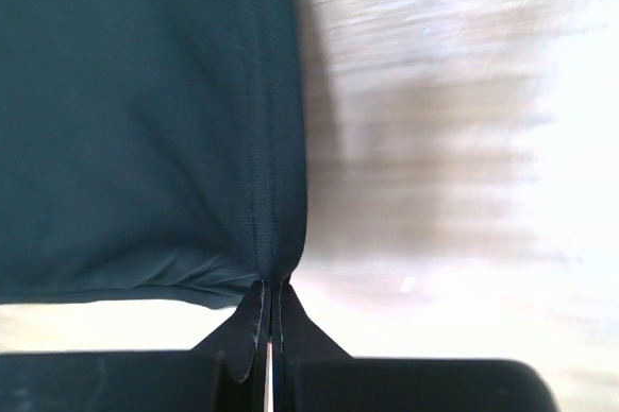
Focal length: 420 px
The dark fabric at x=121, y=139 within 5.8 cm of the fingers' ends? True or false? False.
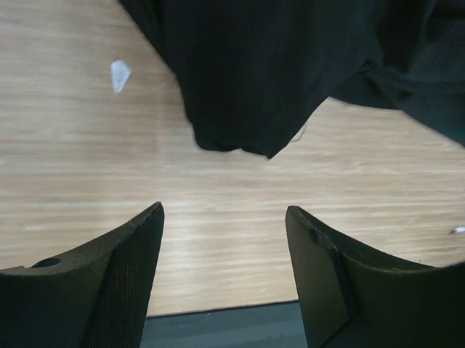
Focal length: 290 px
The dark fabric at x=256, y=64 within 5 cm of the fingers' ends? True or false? False.
